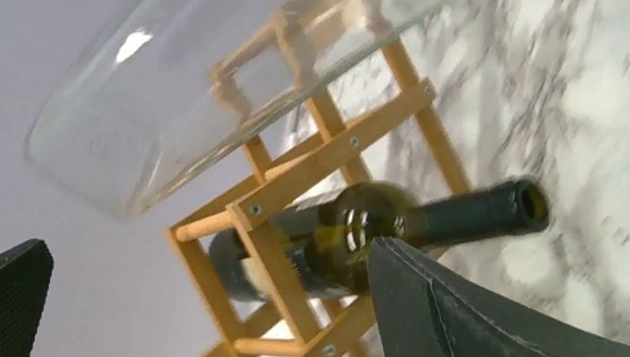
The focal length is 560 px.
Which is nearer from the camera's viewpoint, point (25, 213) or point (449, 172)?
point (449, 172)

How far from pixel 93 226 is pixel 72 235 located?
2.7 cm

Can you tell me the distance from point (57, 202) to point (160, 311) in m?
0.187

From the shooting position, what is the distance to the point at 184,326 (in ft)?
2.289

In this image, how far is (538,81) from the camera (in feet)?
1.659

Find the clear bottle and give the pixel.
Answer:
(225, 59)

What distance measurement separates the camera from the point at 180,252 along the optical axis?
1.434 ft

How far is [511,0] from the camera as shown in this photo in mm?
562

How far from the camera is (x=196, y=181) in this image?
29.48 inches

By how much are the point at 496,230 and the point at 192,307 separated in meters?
0.505

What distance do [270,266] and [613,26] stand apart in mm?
330

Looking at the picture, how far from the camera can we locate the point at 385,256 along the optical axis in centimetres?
14.1

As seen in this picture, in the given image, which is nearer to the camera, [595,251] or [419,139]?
[595,251]

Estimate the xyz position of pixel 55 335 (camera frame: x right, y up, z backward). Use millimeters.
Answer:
(-295, -180, -598)

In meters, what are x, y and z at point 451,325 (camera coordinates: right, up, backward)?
(0.023, -0.026, -0.101)

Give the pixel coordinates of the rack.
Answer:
(289,188)

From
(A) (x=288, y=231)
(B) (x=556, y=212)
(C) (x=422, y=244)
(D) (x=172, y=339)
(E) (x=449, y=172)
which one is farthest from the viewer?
(D) (x=172, y=339)

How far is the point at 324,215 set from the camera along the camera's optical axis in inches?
14.56

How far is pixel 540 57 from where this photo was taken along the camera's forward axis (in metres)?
0.512
